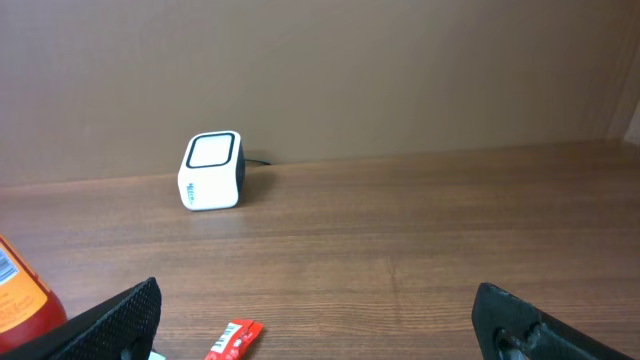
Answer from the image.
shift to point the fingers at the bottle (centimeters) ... 24.0 to the left; 14.2 down
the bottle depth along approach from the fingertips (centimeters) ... 12.7
